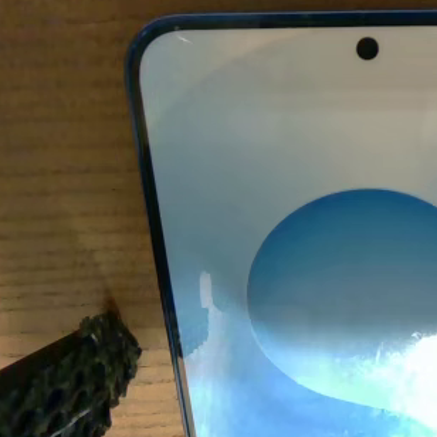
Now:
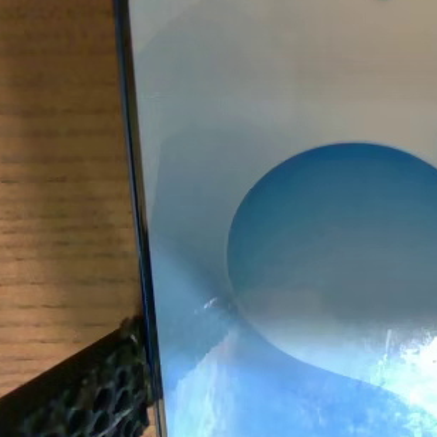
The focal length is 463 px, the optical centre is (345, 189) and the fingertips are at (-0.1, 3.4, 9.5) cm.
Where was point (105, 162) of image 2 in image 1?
[77, 196]
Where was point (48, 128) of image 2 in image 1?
[15, 172]
